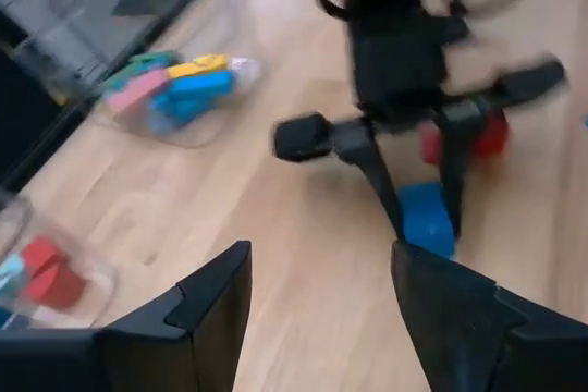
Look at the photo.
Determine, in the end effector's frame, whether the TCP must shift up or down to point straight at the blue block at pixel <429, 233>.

down

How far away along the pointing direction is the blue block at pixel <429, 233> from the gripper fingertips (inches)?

4.8

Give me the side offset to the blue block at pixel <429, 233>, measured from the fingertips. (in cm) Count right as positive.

8.7

